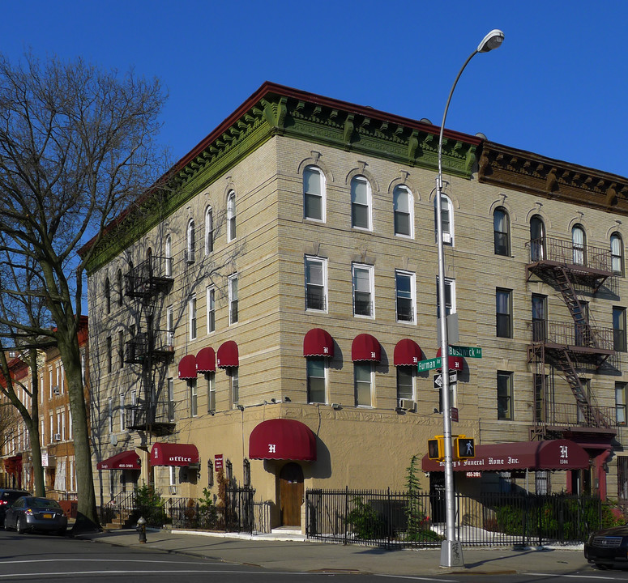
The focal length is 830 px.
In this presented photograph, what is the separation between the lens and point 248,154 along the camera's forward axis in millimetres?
31031

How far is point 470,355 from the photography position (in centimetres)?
2000

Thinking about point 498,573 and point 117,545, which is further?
point 117,545

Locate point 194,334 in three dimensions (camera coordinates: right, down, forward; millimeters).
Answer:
(-4959, 1771, 34750)

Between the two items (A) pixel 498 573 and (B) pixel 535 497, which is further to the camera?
(B) pixel 535 497

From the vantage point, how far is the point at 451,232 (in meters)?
32.5

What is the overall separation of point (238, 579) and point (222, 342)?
16877 millimetres

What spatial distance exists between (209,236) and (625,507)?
19648 mm

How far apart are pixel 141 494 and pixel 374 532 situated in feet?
43.2

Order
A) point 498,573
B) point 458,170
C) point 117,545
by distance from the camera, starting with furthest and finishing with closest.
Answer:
1. point 458,170
2. point 117,545
3. point 498,573

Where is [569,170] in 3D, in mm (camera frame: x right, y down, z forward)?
(10855, -5152, 35500)

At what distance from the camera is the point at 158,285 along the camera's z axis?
37312 mm

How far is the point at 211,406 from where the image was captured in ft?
107

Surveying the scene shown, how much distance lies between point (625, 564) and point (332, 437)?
36.8ft

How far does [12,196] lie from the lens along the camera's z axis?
3244 cm

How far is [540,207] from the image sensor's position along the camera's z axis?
115ft

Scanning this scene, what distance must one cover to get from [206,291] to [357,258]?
686cm

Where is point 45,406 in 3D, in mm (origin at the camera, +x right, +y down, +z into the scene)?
(-19731, 8435, 61406)

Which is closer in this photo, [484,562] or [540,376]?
[484,562]

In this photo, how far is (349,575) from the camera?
17.6 m

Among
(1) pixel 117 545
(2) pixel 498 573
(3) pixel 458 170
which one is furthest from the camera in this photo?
(3) pixel 458 170

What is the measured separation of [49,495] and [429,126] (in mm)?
39599

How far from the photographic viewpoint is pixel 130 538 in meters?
29.5
